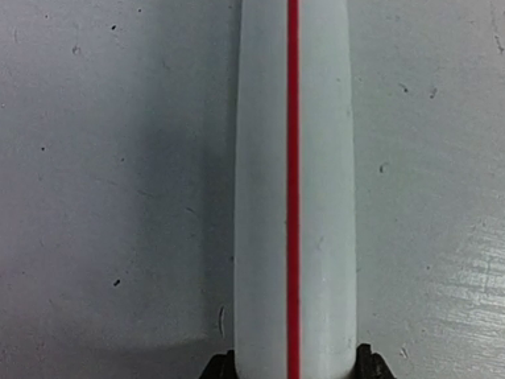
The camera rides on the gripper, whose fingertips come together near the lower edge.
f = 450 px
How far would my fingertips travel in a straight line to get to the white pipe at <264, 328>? 1.4cm.
